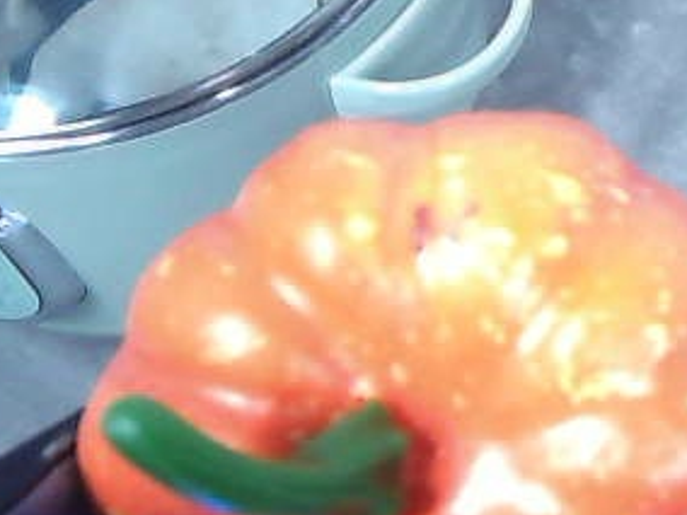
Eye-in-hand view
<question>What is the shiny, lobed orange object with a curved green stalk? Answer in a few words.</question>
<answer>A pumpkin or bell pepper, possibly a toy</answer>
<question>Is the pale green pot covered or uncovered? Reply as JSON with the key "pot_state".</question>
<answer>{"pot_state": "covered"}</answer>
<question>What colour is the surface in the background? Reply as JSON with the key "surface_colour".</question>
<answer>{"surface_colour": "grey"}</answer>
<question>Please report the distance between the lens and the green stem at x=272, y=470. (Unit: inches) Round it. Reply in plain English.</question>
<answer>It's 4 in away.</answer>
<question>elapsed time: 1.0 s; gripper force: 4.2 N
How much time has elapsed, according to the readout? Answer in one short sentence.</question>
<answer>The elapsed time is 1.0 s.</answer>
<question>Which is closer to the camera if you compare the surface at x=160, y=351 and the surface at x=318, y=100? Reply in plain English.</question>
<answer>The nearer one is the surface at x=160, y=351.</answer>
